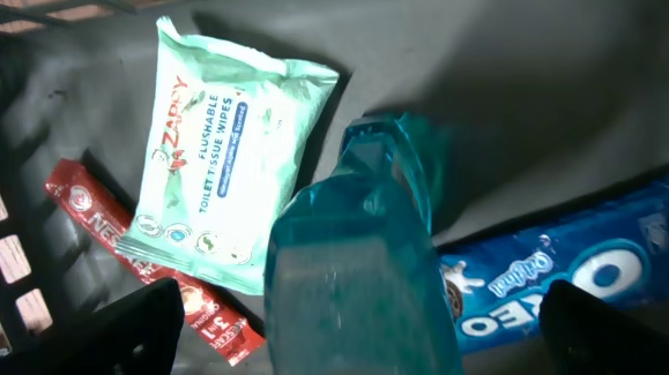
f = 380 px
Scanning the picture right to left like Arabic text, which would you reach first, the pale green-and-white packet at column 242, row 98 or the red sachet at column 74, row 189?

the pale green-and-white packet

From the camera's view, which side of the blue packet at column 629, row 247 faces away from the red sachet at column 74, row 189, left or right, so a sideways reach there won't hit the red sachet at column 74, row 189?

right

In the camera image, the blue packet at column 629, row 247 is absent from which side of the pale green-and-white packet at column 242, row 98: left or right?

left

